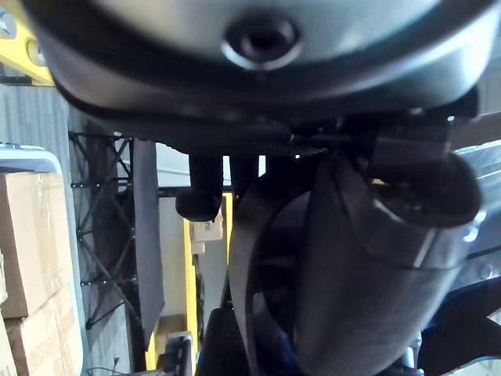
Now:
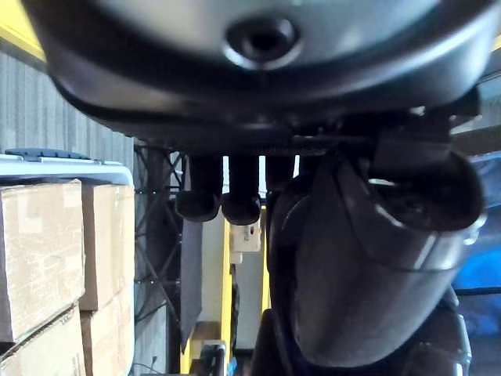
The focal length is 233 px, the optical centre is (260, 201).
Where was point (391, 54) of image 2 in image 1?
on the gripper
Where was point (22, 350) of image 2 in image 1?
out of view
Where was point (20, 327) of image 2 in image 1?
out of view
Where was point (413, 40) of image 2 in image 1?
on the gripper
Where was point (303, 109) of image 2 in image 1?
on the gripper
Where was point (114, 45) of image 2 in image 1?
on the gripper
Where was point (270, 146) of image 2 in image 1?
on the gripper
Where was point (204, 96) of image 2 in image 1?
on the gripper
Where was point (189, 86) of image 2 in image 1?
on the gripper
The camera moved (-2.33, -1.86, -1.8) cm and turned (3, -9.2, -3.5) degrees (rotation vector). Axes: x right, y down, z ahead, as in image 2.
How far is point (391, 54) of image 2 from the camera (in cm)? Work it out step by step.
Same point in image 1: it moves with the camera, so can't triangulate
Depth: about 3.8 cm
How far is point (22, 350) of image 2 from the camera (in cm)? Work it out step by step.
Same point in image 1: out of view, so can't triangulate
Depth: about 32.9 cm
